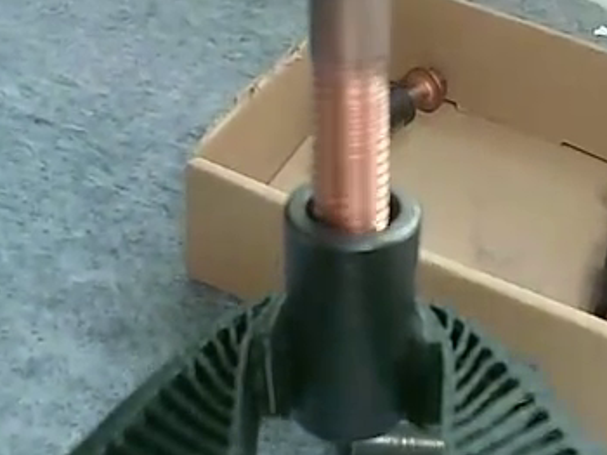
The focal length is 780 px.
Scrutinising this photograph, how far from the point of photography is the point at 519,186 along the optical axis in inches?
12.54

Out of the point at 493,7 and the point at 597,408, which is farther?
the point at 493,7

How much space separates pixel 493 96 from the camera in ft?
1.11

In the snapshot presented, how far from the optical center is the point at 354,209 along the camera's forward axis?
10.2 cm

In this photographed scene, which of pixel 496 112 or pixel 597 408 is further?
pixel 496 112

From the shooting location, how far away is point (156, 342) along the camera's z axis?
0.821ft

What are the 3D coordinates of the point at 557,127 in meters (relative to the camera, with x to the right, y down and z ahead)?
(0.112, -0.044, 0.334)

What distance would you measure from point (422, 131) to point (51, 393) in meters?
0.18

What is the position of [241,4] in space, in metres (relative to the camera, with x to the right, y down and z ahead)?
(-0.032, -0.115, 0.402)

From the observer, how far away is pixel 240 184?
0.23 m

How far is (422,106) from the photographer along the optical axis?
0.34 metres

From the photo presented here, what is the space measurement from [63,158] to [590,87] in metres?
0.21

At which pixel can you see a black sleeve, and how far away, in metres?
[349,301], 0.104 metres

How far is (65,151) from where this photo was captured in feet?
1.01

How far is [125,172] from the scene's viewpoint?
303 mm

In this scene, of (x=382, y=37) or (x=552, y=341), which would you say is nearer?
(x=382, y=37)

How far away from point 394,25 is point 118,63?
0.403 feet

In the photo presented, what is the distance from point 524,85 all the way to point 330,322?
0.825ft
